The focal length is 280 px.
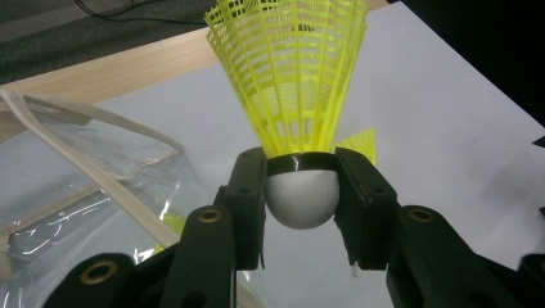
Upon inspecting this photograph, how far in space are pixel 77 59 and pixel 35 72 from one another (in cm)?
16.5

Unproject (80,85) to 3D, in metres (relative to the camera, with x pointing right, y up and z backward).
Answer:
(-0.284, 0.102, -0.408)

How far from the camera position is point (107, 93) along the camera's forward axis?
1.339 feet

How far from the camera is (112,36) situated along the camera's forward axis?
51.08 inches

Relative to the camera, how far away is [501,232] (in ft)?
1.290

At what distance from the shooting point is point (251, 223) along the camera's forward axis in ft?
0.249

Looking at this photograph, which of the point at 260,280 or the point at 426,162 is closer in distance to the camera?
the point at 260,280

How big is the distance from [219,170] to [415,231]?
0.318 m

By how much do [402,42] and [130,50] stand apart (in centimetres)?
49.7

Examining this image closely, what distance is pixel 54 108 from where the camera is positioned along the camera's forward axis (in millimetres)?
196

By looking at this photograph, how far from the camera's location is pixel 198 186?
0.351m

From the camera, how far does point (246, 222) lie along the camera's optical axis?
0.249 ft

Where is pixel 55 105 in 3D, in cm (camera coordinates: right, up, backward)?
(-15.3, 3.4, -19.5)

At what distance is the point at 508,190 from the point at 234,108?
0.438m

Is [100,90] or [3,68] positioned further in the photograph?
[3,68]

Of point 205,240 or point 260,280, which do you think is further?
point 260,280

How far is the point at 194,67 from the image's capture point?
0.459 metres
